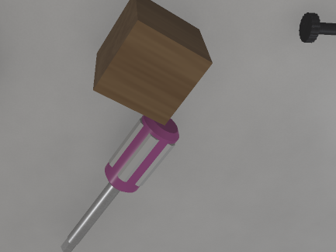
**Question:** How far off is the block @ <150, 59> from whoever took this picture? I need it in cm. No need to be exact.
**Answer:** roughly 18 cm

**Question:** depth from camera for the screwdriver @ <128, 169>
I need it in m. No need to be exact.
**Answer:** roughly 0.23 m

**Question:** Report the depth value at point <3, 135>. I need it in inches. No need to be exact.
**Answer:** roughly 9 in

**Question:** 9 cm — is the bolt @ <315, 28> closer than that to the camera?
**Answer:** no

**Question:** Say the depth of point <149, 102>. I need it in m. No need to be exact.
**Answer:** roughly 0.19 m

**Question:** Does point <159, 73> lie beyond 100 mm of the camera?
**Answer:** yes

